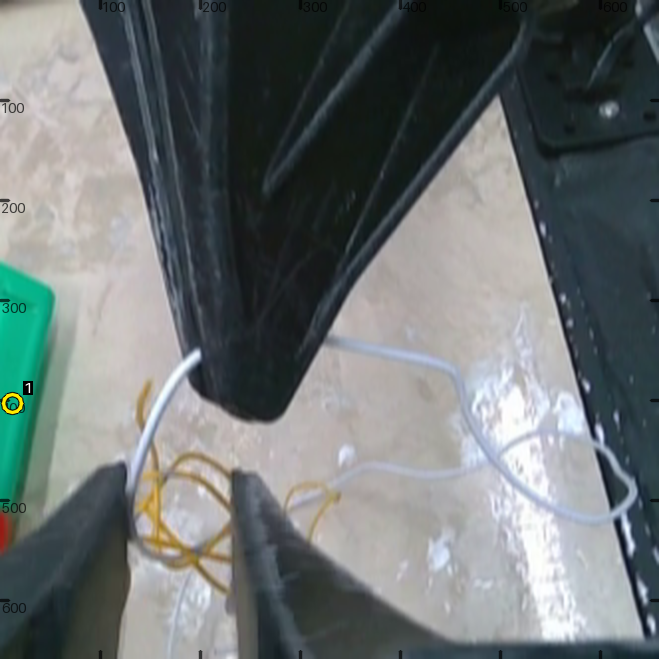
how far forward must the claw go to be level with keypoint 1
Roughly 15.2 centimetres ahead of the tips.
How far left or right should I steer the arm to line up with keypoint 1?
Approximately 8.9 centimetres left.
